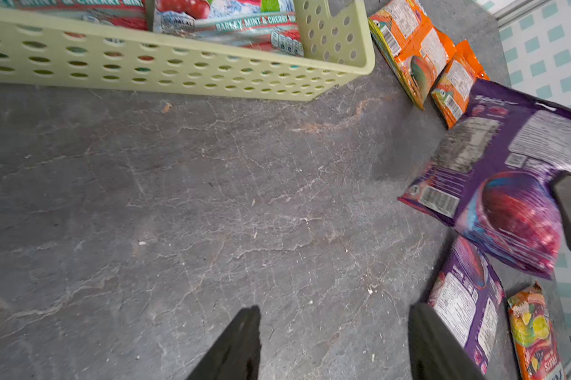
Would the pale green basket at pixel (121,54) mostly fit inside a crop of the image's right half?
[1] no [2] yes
1

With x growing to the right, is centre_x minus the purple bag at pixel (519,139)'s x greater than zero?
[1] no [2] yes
1

